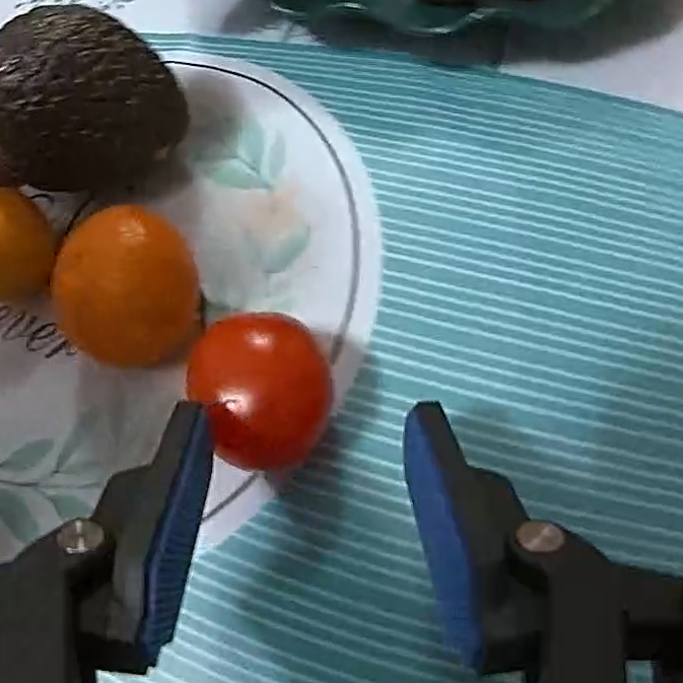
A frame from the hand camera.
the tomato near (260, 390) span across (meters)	0.03
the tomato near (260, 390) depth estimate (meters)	0.13
